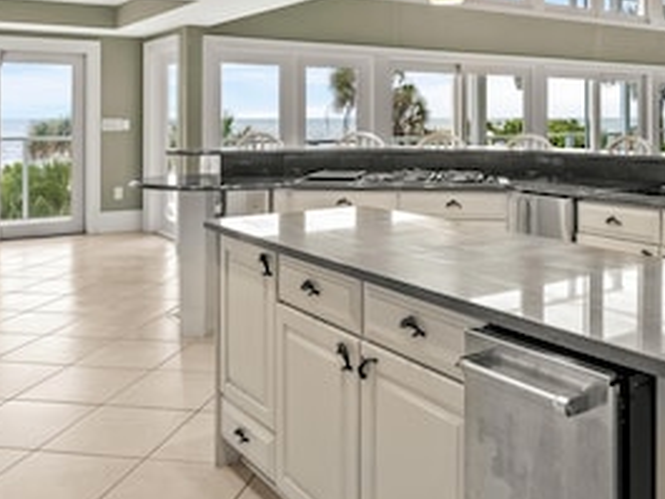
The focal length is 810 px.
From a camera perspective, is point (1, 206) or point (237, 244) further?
point (1, 206)

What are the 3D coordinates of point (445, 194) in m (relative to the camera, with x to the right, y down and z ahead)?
(0.70, -0.35, 4.98)

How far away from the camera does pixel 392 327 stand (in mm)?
2006

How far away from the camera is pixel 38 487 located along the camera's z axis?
10.2 ft

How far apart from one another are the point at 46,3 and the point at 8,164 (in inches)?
69.7

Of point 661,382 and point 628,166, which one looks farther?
point 628,166

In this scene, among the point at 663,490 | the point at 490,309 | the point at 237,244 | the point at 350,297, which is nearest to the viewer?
the point at 663,490

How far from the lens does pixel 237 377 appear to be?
2944 mm

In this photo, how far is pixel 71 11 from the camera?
8697 millimetres

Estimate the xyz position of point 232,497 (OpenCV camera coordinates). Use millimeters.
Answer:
(-323, 822, 2938)

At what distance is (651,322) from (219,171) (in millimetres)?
4360

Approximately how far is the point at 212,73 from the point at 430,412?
6.85 metres

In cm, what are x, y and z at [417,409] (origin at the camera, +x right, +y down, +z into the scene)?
(20, 37, 194)

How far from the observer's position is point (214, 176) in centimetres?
560

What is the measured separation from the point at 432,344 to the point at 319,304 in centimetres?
54

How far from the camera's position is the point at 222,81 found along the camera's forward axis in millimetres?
8327

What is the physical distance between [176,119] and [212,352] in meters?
4.40

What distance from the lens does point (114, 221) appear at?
380 inches

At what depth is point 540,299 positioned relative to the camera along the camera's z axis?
1732 mm

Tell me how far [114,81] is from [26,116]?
1.02 metres

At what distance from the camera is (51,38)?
29.9ft

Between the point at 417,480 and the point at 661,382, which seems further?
the point at 417,480

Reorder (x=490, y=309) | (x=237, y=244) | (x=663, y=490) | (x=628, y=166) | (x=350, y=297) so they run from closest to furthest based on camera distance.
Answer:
(x=663, y=490)
(x=490, y=309)
(x=350, y=297)
(x=237, y=244)
(x=628, y=166)
